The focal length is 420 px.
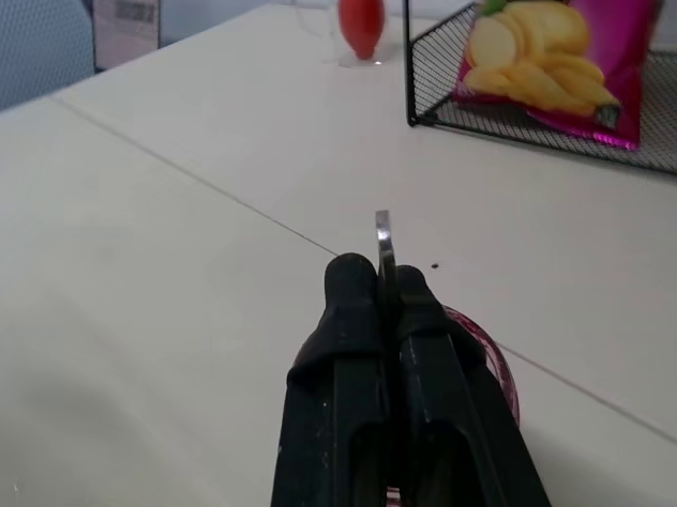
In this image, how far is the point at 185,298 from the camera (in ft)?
0.772

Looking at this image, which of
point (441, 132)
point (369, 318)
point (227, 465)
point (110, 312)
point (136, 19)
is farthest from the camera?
point (136, 19)

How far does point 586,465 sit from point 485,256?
10.9 cm

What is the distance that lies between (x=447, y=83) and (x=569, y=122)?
4.51 inches

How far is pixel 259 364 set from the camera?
197 mm

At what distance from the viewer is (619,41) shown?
0.241 meters

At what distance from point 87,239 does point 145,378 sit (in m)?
0.141

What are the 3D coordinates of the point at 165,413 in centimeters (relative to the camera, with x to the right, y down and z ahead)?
(-7.6, 7.1, 18.6)

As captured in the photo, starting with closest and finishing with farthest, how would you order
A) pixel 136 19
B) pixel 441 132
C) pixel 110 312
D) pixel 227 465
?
pixel 227 465 → pixel 110 312 → pixel 441 132 → pixel 136 19

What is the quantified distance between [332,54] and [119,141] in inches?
10.07

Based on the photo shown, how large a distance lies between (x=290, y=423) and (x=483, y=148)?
288 millimetres

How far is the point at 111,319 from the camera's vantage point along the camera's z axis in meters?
0.232

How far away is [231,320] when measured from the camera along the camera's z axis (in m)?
0.219

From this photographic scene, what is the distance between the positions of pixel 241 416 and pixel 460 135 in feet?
0.831

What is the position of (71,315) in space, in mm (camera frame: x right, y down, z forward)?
(-152, 35, 239)

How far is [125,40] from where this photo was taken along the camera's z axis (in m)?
0.862

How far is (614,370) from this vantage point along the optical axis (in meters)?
0.175

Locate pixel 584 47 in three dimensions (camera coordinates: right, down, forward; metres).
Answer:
(0.143, -0.120, 0.247)

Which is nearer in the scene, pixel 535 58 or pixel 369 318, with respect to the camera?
pixel 369 318

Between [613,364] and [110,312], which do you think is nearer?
[613,364]

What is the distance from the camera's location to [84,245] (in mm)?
287

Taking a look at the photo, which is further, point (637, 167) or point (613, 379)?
point (637, 167)

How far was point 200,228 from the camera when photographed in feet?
0.926
